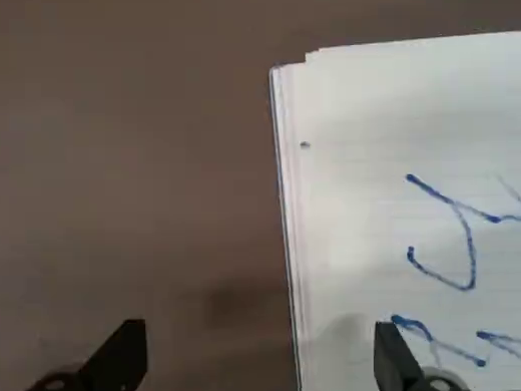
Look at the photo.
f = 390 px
To line up with the notebook at (x=440, y=159), the gripper must shift right.
Seen from the hand camera, aiming at the notebook at (x=440, y=159) calls for a shift up.
For the fingertips to be even with the notebook at (x=440, y=159), the arm must advance 1.2 centimetres.
